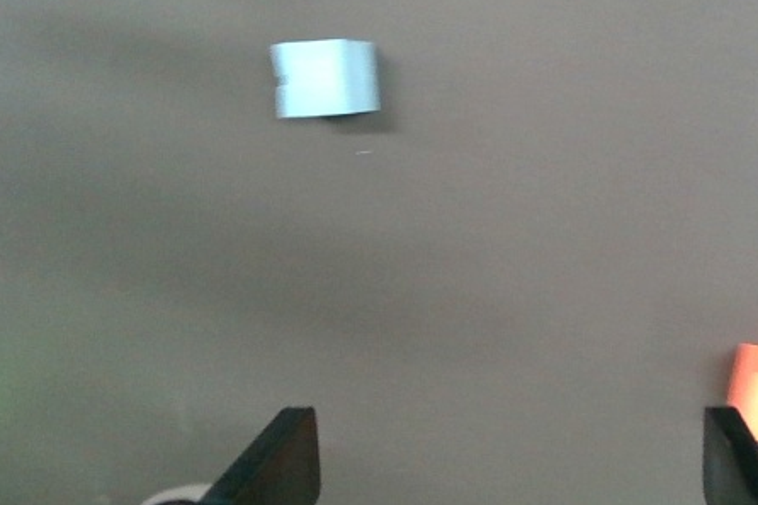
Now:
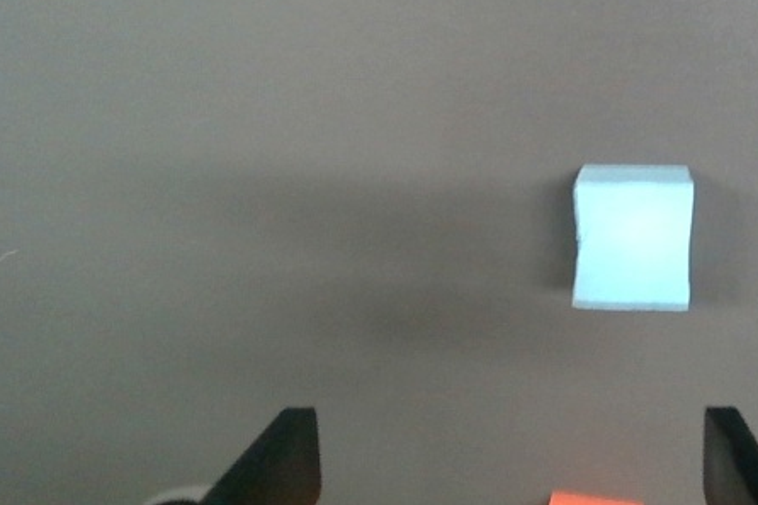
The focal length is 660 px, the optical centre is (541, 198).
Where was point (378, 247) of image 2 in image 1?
[641, 160]
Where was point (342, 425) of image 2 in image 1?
[594, 290]
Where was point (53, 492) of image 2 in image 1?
[362, 335]
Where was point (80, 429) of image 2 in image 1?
[392, 287]
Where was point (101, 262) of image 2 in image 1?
[431, 163]
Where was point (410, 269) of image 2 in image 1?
[662, 177]
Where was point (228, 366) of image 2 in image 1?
[515, 243]
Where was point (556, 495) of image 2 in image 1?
[742, 345]
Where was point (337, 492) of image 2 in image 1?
[582, 340]
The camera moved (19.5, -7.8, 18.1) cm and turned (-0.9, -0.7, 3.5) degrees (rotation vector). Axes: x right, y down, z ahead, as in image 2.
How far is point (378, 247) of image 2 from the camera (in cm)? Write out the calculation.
In image 1: (641, 160)
Lens distortion: small
Corrected for the turn = (641, 160) rotated by (0.9, 0.7, -3.5) degrees = (647, 143)
Disparity in x = 647 - 378 = 269 px
Pixels from centre = 647 - 541 = 106 px
Depth = (focal length × move right - pixels from centre × move ahead) / disparity = (660 × 19.5 - 106 × 18.1) / 269 = (12870 - 1918.6) / 269 = 10951.4 / 269 = 40.7 cm
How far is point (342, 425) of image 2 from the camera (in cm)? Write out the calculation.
In image 1: (594, 290)
Lens distortion: small
Corrected for the turn = (594, 290) rotated by (0.9, 0.7, -3.5) degrees = (607, 276)
Disparity in x = 607 - 342 = 265 px
Pixels from centre = 607 - 541 = 66 px
Depth = (focal length × move right - pixels from centre × move ahead) / disparity = (660 × 19.5 - 66 × 18.1) / 265 = (12870 - 1194.6) / 265 = 11675.4 / 265 = 44.1 cm
